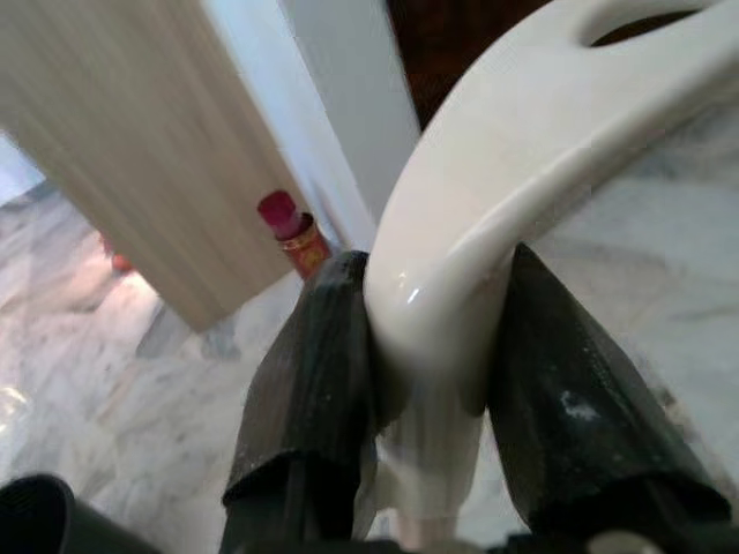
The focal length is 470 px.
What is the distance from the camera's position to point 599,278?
92.9cm

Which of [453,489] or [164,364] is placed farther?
[164,364]

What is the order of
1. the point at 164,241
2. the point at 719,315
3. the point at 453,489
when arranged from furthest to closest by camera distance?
the point at 164,241, the point at 719,315, the point at 453,489

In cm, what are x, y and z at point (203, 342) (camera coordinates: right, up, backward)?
(-43.3, -19.6, -120.8)

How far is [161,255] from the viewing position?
3.524ft

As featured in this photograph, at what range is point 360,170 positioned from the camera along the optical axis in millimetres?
739

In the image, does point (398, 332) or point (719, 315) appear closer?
point (398, 332)

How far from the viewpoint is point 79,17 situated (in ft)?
2.680

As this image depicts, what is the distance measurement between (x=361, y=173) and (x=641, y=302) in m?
0.585

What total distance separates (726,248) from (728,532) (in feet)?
3.355

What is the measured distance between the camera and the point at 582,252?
98.4 cm

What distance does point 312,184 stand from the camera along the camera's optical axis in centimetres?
99.6

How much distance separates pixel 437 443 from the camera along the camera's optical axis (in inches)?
3.20

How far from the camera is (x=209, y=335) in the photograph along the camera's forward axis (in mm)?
1219

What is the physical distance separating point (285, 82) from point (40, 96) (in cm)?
47.7

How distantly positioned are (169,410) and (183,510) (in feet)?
0.869

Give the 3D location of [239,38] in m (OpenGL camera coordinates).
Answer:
(-0.220, 0.389, -0.785)

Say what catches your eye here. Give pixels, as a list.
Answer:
- dustpan handle (462, 241)
